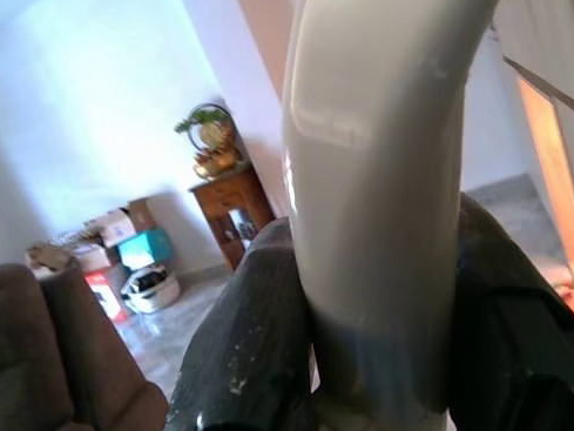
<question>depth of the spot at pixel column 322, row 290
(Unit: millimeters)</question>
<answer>approx. 65 millimeters</answer>
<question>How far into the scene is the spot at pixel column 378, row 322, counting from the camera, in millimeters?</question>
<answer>approx. 64 millimeters</answer>
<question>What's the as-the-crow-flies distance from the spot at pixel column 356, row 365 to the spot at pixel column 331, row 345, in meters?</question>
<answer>approx. 0.005 meters</answer>
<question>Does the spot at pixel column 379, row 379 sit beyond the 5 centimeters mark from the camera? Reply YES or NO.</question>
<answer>YES</answer>
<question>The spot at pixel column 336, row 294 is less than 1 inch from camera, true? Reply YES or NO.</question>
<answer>NO</answer>
